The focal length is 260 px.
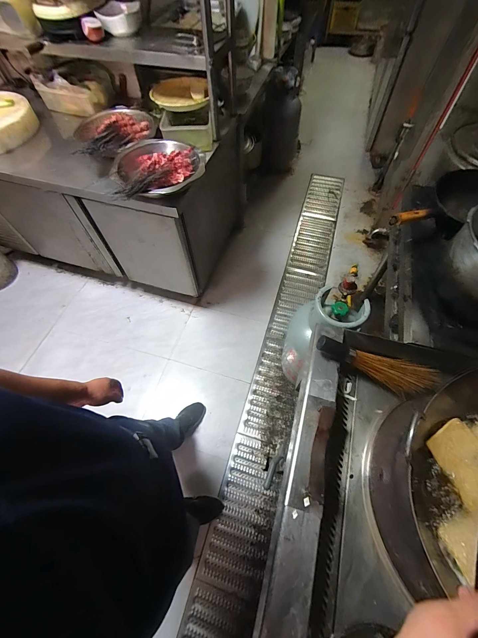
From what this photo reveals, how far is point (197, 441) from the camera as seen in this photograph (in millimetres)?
1309

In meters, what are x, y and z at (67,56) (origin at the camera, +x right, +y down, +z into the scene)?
(-0.750, -1.149, 1.156)

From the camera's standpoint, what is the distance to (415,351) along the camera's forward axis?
728mm

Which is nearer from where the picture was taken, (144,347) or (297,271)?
(144,347)

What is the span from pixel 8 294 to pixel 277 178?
2.271 metres

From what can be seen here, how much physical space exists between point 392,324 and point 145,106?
1.549 meters

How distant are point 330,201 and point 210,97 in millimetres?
1457

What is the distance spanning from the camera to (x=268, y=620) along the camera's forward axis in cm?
47.2

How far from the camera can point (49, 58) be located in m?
1.226

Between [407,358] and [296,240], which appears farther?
[296,240]

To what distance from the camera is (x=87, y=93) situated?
4.371ft

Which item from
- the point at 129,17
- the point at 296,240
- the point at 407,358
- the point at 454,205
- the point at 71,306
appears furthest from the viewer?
the point at 296,240

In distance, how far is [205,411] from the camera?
1.407 m

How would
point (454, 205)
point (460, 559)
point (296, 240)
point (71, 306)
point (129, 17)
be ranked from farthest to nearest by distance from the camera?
1. point (296, 240)
2. point (71, 306)
3. point (129, 17)
4. point (454, 205)
5. point (460, 559)

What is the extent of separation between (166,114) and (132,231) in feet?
1.930

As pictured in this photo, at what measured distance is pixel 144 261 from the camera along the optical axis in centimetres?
144.5

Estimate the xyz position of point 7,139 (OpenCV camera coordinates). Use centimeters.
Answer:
(-106.9, -82.8, 121.8)

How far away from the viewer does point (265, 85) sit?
176.3 cm

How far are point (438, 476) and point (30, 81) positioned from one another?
2589 mm

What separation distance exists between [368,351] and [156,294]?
1398 mm

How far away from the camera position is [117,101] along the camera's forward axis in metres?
1.380

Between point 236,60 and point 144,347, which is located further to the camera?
point 236,60

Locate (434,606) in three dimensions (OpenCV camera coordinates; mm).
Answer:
(205, 301, 277)
